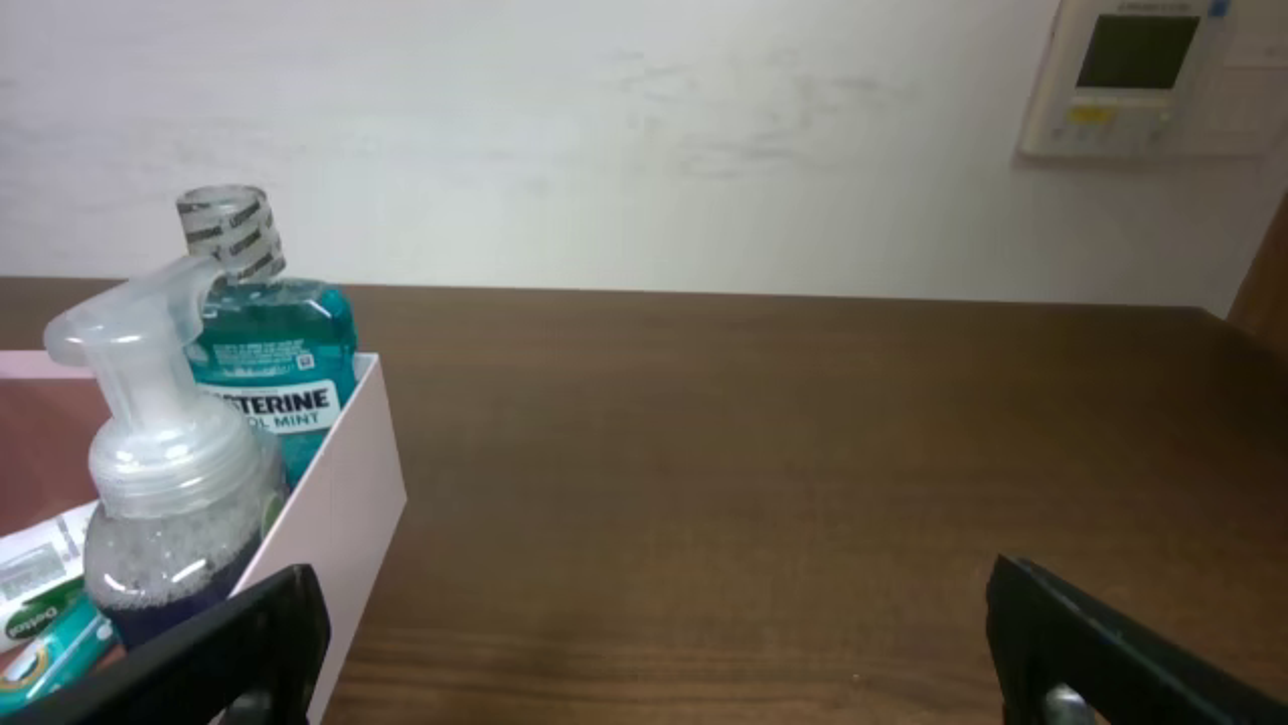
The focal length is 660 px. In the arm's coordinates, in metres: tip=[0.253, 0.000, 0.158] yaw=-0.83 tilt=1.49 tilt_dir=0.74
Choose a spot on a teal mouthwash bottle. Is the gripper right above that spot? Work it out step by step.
Teal mouthwash bottle: at (270, 353)
Going straight down, the gripper lands: below the picture
Gap right in the picture: about -0.157 m
Gap up in the picture: about 0.178 m
Picture right, in the arm's axes = (cos(yaw), sin(yaw)) = (cos(-0.83), sin(-0.83)) = (0.675, -0.738)
Picture up, in the arm's axes = (-sin(yaw), cos(yaw)) = (0.738, 0.675)
Move = gap right * picture right + gap up * picture up = -0.157 * (0.675, -0.738) + 0.178 * (0.738, 0.675) = (0.025, 0.236) m
Target = tip + move = (0.253, 0.000) + (0.025, 0.236) = (0.278, 0.236) m
Length of the move = sqrt(0.025^2 + 0.236^2) = 0.237 m
Lined up (within 0.02 m)? 0.237 >= 0.02, so no
